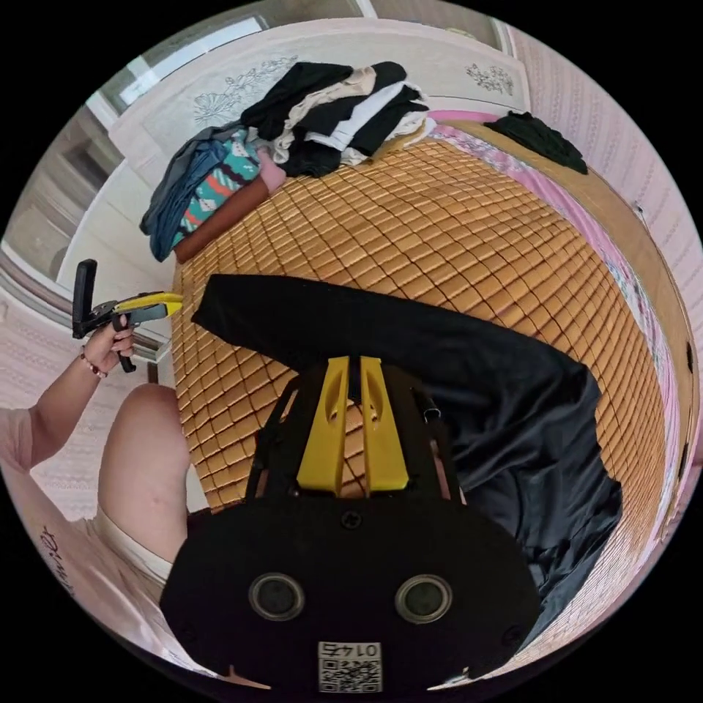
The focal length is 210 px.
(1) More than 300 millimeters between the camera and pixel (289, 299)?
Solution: No
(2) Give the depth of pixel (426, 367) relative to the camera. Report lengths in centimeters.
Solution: 19.7 centimeters
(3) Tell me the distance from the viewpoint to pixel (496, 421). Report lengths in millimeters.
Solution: 166 millimeters
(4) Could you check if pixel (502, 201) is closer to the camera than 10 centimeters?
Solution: No
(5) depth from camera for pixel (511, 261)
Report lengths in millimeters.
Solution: 208 millimeters
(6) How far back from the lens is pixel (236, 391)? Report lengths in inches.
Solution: 9.2 inches
